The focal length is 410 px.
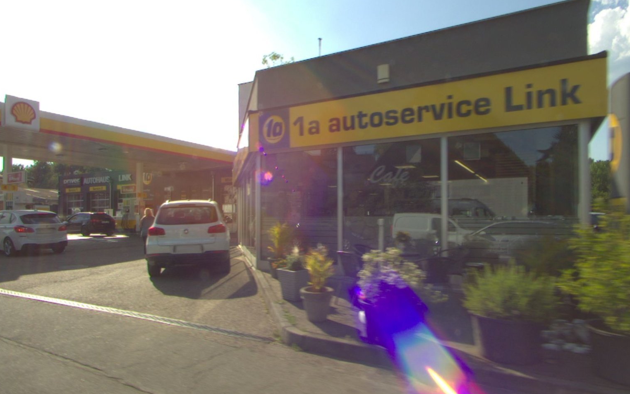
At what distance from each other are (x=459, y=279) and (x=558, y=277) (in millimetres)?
1891

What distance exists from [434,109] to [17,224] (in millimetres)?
14200

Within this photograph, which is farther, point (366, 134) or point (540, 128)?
point (366, 134)

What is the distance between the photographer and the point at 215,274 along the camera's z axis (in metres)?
9.14

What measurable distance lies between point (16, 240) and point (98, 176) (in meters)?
25.0

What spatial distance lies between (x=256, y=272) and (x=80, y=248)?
38.1 feet

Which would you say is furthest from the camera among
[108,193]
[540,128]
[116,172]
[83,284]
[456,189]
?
[108,193]

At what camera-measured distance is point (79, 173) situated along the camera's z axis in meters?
38.0

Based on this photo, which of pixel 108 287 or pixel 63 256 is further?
pixel 63 256

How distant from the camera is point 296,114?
8130 millimetres

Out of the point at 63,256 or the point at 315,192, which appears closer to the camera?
the point at 63,256

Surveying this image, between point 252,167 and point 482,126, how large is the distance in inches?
226

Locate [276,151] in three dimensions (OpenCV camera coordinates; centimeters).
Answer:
(-81, -92, 854)

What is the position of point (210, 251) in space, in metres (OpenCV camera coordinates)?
(-2.23, 1.10, 8.58)

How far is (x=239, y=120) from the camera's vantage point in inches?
717

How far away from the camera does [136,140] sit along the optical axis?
2064cm

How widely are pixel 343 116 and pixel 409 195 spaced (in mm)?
13758

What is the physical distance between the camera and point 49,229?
560 inches

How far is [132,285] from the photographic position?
7.95 metres

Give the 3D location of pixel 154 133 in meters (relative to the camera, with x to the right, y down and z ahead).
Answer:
(-8.66, -3.27, 21.70)

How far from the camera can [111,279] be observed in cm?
856

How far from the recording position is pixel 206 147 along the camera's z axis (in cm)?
2499

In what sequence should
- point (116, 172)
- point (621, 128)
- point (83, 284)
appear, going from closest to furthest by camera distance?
point (621, 128) < point (83, 284) < point (116, 172)
